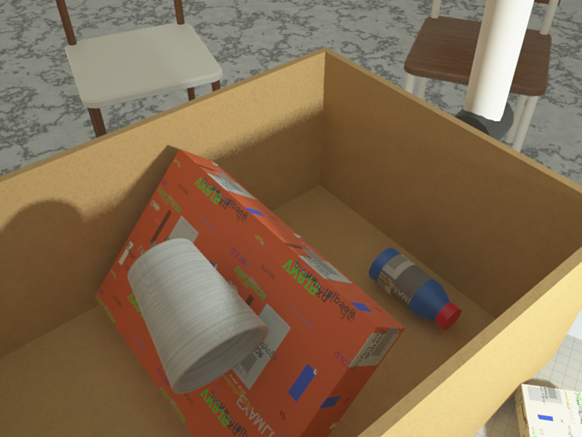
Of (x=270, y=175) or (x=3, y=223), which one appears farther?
(x=270, y=175)

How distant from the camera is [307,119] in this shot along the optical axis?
2.446 feet

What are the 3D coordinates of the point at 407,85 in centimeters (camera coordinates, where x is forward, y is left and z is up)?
(183.1, -38.2, 43.4)

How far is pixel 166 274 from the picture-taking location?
1.507 feet

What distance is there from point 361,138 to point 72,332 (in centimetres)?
42.4

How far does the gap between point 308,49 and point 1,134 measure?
1483mm

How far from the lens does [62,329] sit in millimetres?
659

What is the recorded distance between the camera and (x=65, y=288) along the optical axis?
636 millimetres

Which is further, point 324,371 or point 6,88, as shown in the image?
point 6,88

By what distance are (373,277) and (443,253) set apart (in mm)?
92

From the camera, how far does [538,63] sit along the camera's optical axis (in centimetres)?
179.1

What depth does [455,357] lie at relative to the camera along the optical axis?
0.380m

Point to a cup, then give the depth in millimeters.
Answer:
[193,315], 438 millimeters

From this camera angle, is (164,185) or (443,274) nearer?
(164,185)

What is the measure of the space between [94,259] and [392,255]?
1.148 ft

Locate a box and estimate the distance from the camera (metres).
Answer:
(284, 291), 0.495 metres

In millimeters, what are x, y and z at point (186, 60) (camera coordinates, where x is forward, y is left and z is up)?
(1816, 339, 511)

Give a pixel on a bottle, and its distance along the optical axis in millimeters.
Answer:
(413,288), 646 millimeters

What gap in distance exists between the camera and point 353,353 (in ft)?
1.464

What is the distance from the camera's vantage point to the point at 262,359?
49.5 centimetres
